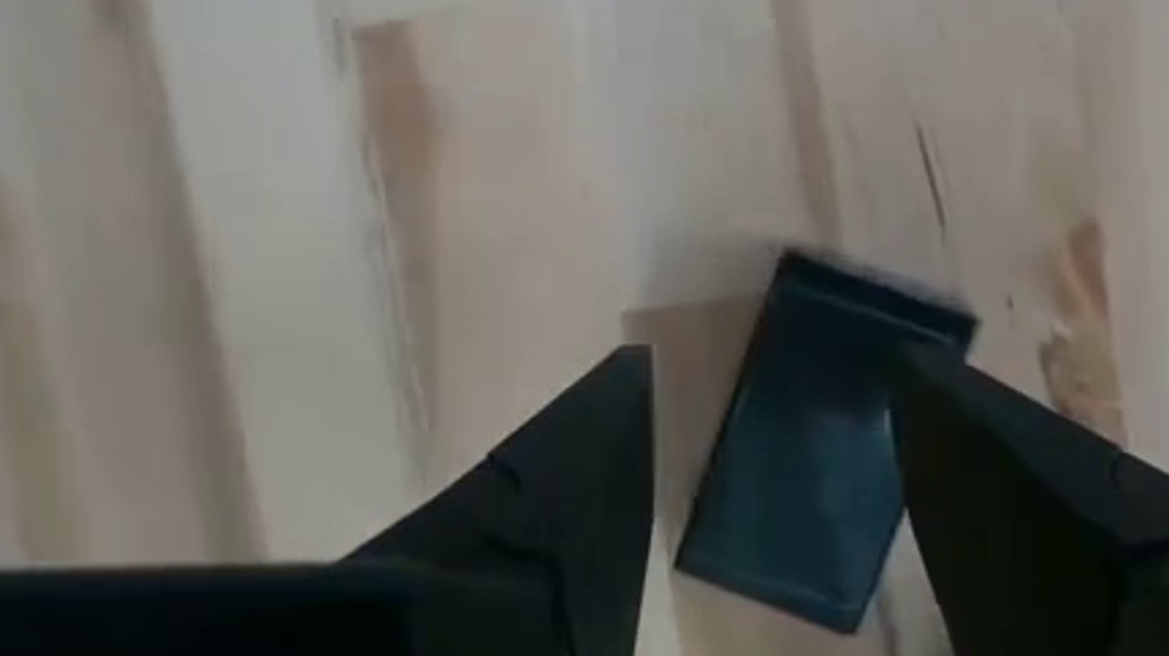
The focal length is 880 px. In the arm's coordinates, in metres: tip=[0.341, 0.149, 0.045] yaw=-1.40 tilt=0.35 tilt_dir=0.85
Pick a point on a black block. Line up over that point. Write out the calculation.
Black block: pixel (812, 448)
Going straight down, the gripper lands at: (825, 314)
Offset right in the picture ≈ -0.002 m
Offset up in the picture ≈ -0.024 m
Picture right, in the arm's axes = (cos(yaw), sin(yaw)) = (cos(-1.40), sin(-1.40)) = (0.170, -0.985)
Picture up, in the arm's axes = (-sin(yaw), cos(yaw)) = (0.985, 0.170)
Move = offset right · picture right + offset up · picture up = -0.002 · (0.170, -0.985) + (-0.024) · (0.985, 0.170) = (-0.024, -0.002) m
Target = tip + move = (0.341, 0.149) + (-0.024, -0.002) = (0.317, 0.147) m
Distance to move = √((-0.024)² + (-0.002)²) = 0.024 m
Already lined up (within 0.02 m)? 0.024 ≥ 0.02, so no
